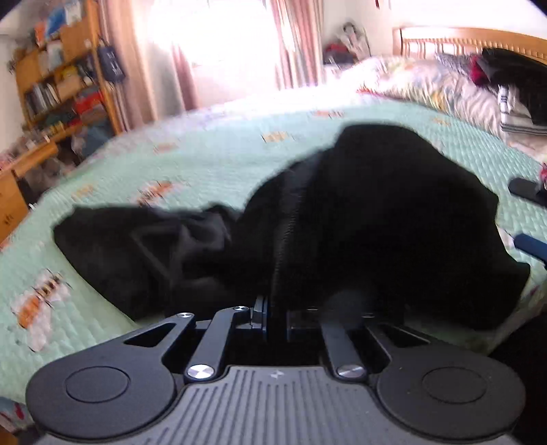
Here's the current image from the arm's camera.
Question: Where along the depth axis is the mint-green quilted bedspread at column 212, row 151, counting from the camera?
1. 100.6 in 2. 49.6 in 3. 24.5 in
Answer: 3.

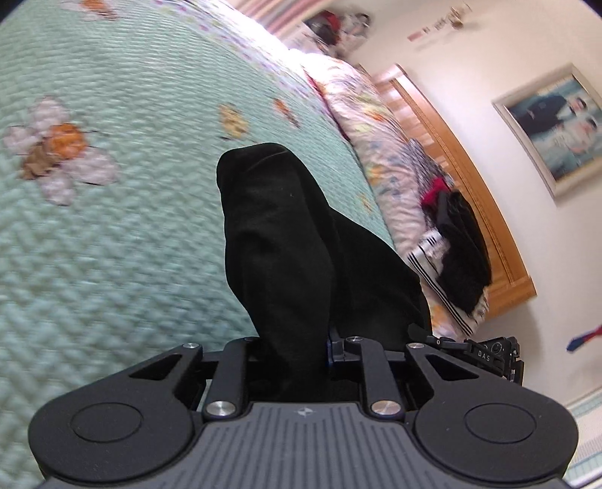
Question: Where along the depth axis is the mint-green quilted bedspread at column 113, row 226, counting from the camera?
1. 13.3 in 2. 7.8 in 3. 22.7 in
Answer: 2.

